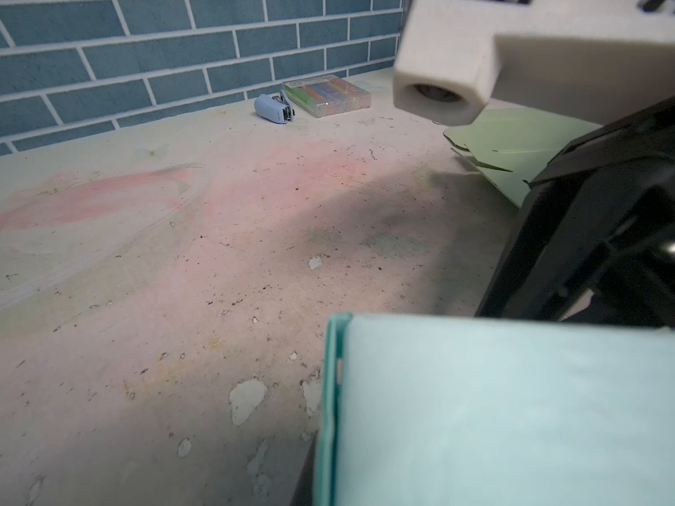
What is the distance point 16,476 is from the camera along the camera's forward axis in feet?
0.385

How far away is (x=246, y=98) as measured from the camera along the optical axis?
56.3 centimetres

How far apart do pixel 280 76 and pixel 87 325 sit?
0.548m

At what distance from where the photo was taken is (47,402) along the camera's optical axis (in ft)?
0.464

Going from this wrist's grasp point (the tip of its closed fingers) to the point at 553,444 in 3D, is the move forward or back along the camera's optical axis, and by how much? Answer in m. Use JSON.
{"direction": "back", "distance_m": 0.043}

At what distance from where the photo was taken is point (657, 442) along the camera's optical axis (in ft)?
0.150

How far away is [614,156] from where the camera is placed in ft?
0.294

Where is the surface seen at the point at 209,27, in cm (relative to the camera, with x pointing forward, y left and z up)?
(47.8, 20.4, 33.1)

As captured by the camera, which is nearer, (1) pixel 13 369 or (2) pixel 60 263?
(1) pixel 13 369

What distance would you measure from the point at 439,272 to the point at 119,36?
0.524m

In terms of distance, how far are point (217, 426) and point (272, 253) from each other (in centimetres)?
12.0

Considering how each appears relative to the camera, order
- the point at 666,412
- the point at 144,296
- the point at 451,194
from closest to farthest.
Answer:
the point at 666,412 < the point at 144,296 < the point at 451,194

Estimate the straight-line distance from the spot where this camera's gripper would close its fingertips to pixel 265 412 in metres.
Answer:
0.060

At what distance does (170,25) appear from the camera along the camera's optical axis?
447 millimetres

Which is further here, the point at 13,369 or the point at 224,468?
the point at 13,369

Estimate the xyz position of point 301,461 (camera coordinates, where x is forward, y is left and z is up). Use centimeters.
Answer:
(12.0, 1.6, -8.7)

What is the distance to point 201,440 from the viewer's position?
0.127 m

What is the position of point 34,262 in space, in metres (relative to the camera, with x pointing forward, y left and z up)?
(0.221, 0.238, -0.007)

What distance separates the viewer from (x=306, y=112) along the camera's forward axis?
466 mm

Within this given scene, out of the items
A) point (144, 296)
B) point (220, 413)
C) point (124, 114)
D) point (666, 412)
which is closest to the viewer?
point (666, 412)

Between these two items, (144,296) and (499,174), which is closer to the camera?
(144,296)

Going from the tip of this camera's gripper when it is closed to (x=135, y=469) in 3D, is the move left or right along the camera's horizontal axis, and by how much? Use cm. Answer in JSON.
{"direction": "left", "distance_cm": 8.9}

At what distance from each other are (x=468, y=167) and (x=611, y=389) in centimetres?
30.6

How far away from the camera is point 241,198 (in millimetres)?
285

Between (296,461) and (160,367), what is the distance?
0.092 meters

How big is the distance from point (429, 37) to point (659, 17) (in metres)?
0.056

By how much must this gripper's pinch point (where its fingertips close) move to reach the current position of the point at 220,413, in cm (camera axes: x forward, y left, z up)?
(4.6, 5.7, -1.6)
